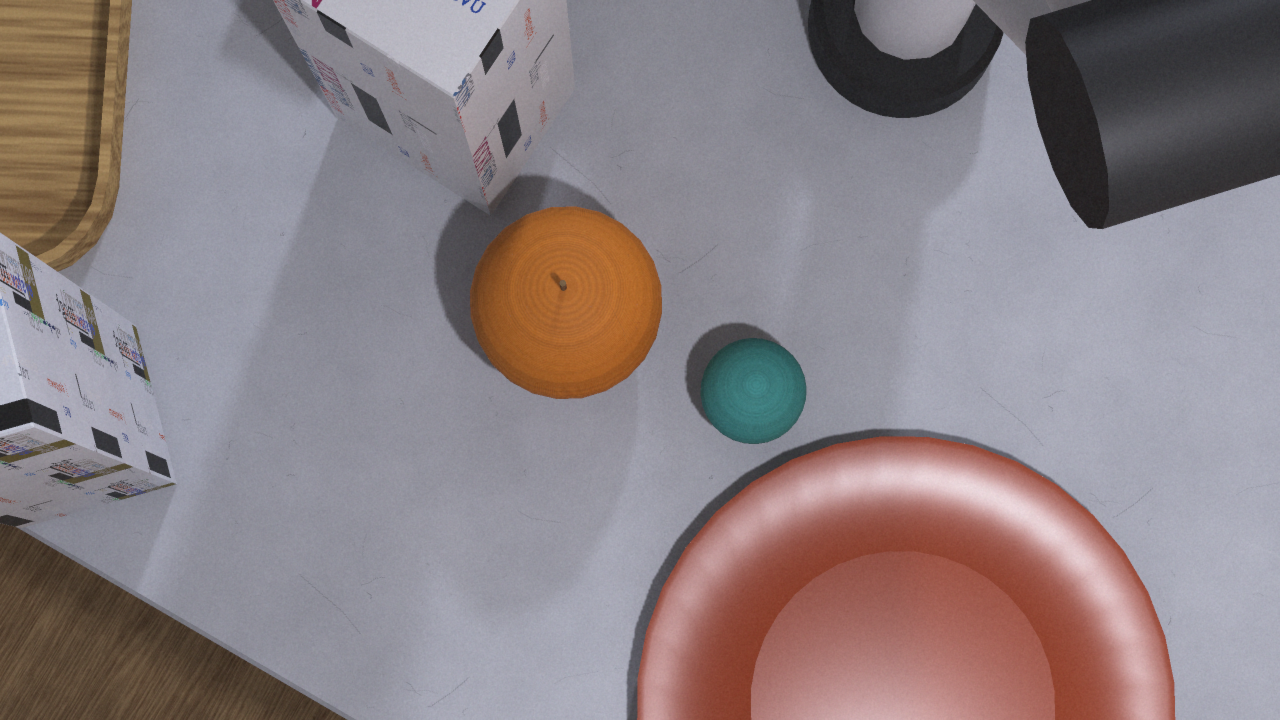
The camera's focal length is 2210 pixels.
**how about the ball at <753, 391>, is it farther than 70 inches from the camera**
No.

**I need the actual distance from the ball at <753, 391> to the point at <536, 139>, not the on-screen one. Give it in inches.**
5.6 inches.

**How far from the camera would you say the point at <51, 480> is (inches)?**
31.7 inches.

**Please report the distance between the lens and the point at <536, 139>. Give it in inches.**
36.1 inches.

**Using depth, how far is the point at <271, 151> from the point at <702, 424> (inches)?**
8.4 inches.

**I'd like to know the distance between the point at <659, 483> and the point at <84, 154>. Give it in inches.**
10.9 inches.

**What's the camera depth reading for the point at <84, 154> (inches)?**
36.4 inches.

